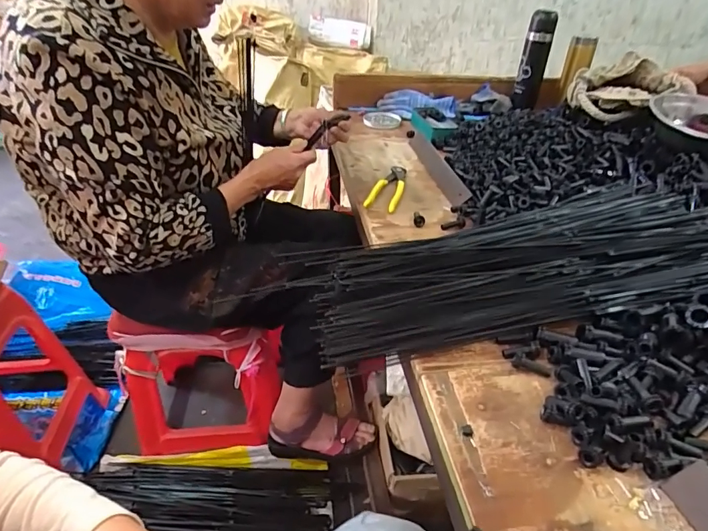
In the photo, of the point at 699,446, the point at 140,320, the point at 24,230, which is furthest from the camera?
the point at 24,230

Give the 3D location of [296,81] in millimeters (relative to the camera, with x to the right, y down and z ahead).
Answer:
(-242, -781, 1980)

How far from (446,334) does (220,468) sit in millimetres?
848

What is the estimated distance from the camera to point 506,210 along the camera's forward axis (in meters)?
0.724

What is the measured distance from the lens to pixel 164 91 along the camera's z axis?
2.279 ft

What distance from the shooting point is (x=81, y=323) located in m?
1.524

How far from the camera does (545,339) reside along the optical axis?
0.481 meters

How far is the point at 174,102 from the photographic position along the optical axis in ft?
2.313

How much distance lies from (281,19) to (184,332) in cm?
169.3

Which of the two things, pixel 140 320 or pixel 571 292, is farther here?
pixel 140 320

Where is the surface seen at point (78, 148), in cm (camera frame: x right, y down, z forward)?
(-36.2, -15.2, 61.3)

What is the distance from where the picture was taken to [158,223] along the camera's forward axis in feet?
2.230

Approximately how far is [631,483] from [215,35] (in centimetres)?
222.8

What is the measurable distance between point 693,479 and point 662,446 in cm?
3.5

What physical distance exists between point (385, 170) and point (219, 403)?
2.744 feet

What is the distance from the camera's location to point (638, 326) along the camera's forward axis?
47.4 cm

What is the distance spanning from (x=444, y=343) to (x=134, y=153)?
505mm

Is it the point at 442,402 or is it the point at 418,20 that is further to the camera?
the point at 418,20

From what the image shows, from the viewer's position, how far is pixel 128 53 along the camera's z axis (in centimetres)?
63.8

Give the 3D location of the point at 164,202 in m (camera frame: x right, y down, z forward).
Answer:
(-0.293, -0.097, 0.714)

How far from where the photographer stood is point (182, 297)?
795mm

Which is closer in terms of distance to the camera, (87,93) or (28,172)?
(87,93)

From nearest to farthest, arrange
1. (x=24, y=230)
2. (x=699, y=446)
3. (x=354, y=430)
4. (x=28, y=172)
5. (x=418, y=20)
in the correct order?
1. (x=699, y=446)
2. (x=28, y=172)
3. (x=354, y=430)
4. (x=24, y=230)
5. (x=418, y=20)
